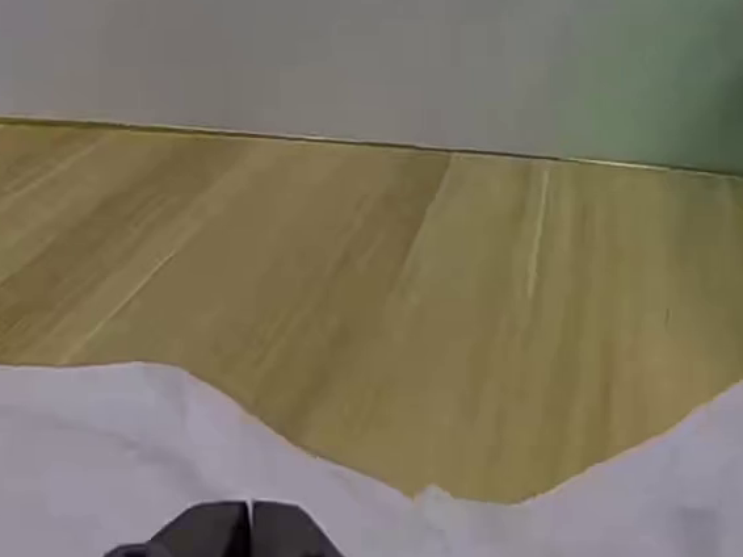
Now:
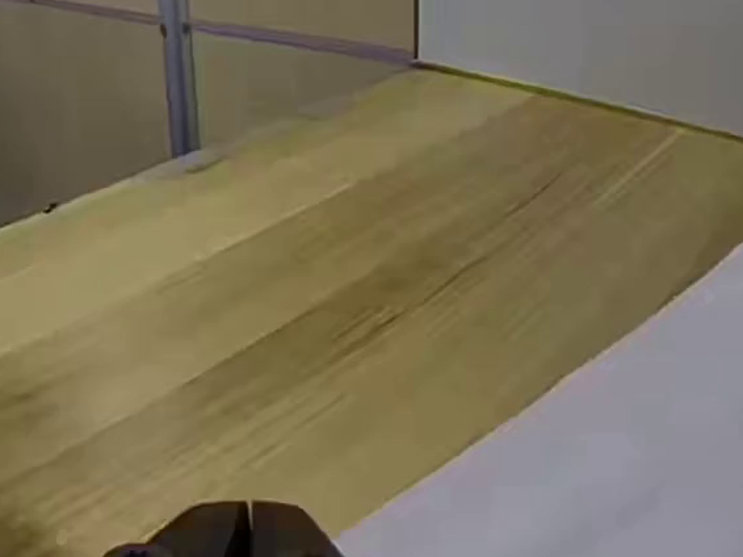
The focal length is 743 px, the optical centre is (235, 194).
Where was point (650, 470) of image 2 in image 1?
out of view
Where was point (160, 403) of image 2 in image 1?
out of view
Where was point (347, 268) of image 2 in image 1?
out of view
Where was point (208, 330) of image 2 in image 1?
out of view
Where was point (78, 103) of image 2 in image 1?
out of view
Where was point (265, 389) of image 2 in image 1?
out of view
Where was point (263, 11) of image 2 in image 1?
out of view
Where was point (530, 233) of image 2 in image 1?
out of view
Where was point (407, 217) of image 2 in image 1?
out of view
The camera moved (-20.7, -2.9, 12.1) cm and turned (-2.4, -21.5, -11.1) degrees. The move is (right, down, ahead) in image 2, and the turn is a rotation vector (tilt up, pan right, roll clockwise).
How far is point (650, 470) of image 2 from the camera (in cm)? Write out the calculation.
Match in image 1: out of view, so can't triangulate
Depth ~ 23.6 cm
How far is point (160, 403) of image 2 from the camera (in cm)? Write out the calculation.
Match in image 1: out of view, so can't triangulate
Depth ~ 31.2 cm
